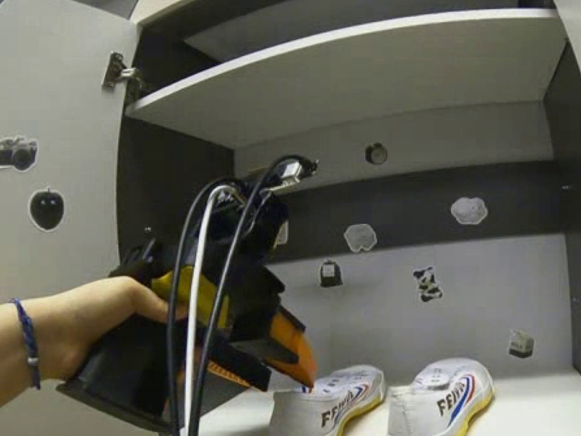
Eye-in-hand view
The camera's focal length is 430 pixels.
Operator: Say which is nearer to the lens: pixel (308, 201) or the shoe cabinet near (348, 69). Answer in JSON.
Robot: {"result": "shoe cabinet near (348, 69)"}
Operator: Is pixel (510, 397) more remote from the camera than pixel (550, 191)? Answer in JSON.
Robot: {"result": false}
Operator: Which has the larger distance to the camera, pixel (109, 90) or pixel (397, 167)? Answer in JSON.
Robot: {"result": "pixel (397, 167)"}
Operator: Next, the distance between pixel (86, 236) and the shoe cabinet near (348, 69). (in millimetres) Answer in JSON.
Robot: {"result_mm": 340}
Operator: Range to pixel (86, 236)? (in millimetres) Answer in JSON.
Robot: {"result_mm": 390}
